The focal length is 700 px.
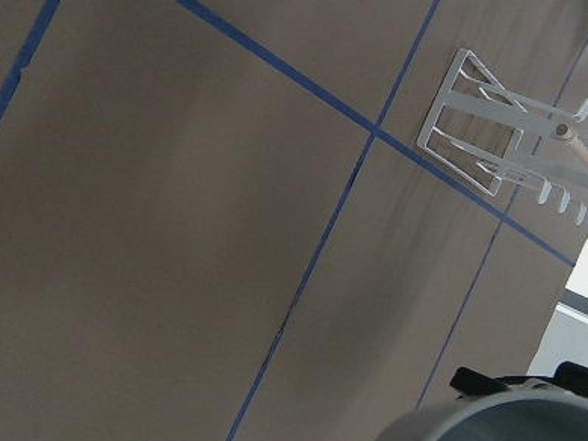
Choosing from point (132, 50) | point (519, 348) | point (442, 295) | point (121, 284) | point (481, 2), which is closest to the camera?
point (132, 50)

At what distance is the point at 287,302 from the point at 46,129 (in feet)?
1.153

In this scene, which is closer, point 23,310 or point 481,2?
point 23,310

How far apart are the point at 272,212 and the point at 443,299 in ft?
1.399

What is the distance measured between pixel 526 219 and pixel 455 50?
1.384 feet

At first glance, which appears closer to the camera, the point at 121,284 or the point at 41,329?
the point at 41,329

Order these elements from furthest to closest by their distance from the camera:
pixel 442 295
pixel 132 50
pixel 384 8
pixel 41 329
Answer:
pixel 442 295, pixel 384 8, pixel 41 329, pixel 132 50

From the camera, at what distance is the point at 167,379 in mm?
686

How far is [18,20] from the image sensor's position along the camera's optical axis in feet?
1.527

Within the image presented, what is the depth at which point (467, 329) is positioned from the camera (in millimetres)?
1131

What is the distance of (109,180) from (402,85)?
0.368 m

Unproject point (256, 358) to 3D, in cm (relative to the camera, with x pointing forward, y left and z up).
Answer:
(77.0, 4.0, -14.8)

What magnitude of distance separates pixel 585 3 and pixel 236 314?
72.6cm

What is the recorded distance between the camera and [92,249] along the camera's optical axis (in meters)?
0.573

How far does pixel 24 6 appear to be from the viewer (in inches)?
18.31

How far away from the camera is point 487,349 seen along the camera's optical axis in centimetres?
121.3

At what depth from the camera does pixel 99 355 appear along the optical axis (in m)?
0.616

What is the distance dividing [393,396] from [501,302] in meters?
0.286

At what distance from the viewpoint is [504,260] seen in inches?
44.87

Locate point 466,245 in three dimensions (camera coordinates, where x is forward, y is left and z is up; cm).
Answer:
(102.5, -25.3, -3.7)

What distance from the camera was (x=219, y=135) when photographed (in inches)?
24.47

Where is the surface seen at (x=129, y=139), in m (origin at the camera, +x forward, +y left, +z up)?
(0.558, 0.129, 0.064)

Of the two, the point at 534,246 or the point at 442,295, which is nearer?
the point at 442,295
